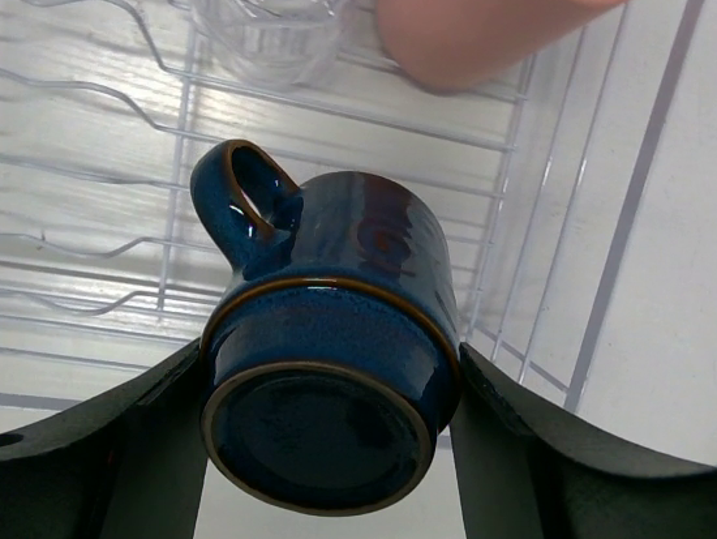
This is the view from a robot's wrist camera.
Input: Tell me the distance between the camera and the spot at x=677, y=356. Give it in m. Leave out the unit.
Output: 0.393
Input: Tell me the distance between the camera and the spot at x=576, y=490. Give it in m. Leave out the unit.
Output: 0.060
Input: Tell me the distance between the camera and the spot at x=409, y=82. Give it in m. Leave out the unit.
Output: 0.310
